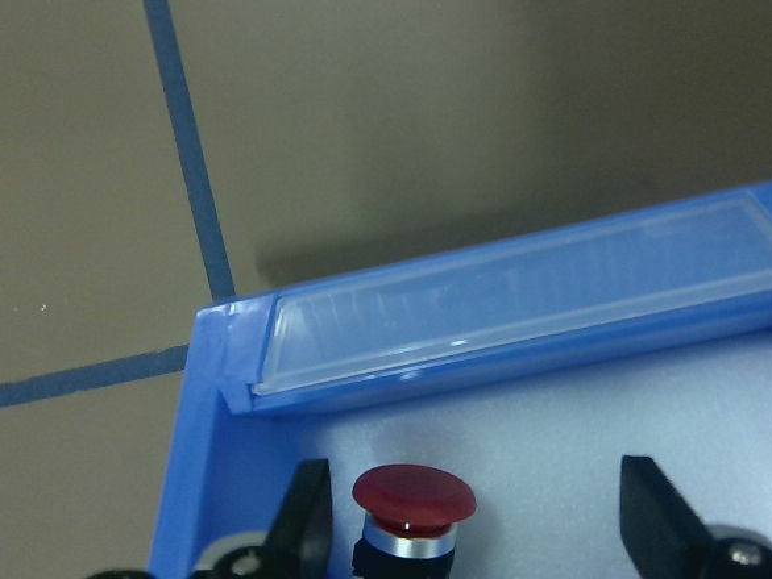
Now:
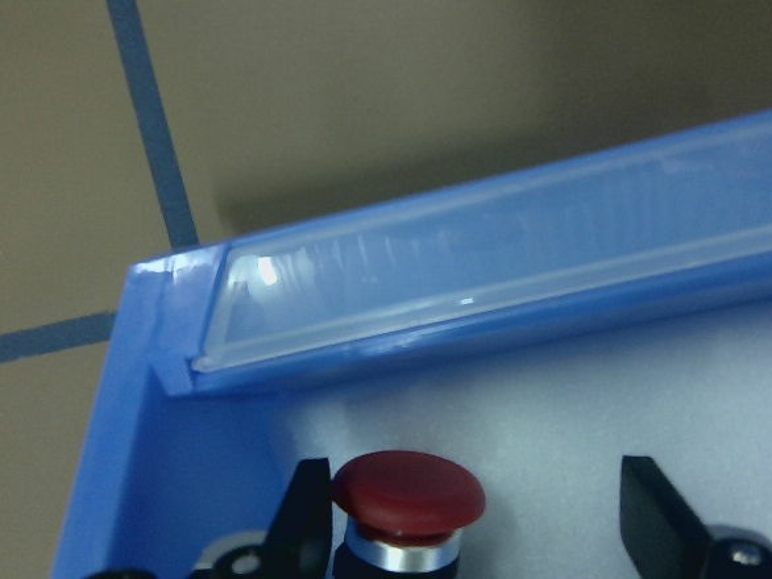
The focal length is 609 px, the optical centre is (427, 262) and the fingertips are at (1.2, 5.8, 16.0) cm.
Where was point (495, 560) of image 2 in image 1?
[484, 557]
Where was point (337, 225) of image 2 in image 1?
[363, 280]
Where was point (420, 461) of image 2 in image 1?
[424, 472]
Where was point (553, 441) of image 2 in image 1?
[532, 457]
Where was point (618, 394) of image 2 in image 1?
[584, 418]
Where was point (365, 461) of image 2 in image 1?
[378, 471]
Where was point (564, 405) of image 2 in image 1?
[541, 428]
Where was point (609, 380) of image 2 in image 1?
[579, 406]
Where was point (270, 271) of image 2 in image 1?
[310, 316]
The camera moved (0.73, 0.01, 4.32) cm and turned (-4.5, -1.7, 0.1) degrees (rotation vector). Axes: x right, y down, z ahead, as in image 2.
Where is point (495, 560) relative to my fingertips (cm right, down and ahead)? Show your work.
In image 1: (484, 557)
Lens distortion: small
Corrected for the turn = (484, 557) rotated by (4.5, 1.7, -0.1) degrees = (501, 501)
Disparity in y = 501 - 560 = -59 px
Pixels from centre = 501 - 262 = 239 px
Depth = (focal length * move down - pixels from centre * move ahead) / disparity = (609 * 0.01 - 239 * 4.32) / (-59) = (6.09 - 1032.48) / (-59) = -1026.39 / (-59) = 17.4 cm
Right of the camera = (x - centre x) * depth / focal length = (495 - 427) * 17.4 / 609 = 1.9 cm
Down from the camera = (y - centre y) * depth / focal length = (560 - 262) * 17.4 / 609 = 8.5 cm
From the fingertips = (right, down, depth) - fingertips = (1.9, 8.5, 17.4) - (1.2, 5.8, 16.0) = (0.7, 2.7, 1.4) cm
Between the fingers? no
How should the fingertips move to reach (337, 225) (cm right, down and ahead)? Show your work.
In image 1: (363, 280)
Lens distortion: small
Corrected for the turn = (363, 280) rotated by (4.5, 1.7, -0.1) degrees = (381, 232)
Disparity in x = 381 - 337 = 44 px
Pixels from centre = 381 - 427 = -46 px
Depth = (focal length * move right - pixels from centre * move ahead) / disparity = (609 * 0.73 - (-46) * 4.32) / 44 = (444.57 - (-198.72)) / 44 = 643.29 / 44 = 14.6 cm
Right of the camera = (x - centre x) * depth / focal length = (337 - 427) * 14.6 / 609 = -2.2 cm
Down from the camera = (y - centre y) * depth / focal length = (225 - 262) * 14.6 / 609 = -0.9 cm
From the fingertips = (right, down, depth) - fingertips = (-2.2, -0.9, 14.6) - (1.2, 5.8, 16.0) = (-3.4, -6.7, -1.4) cm
Between the fingers? no
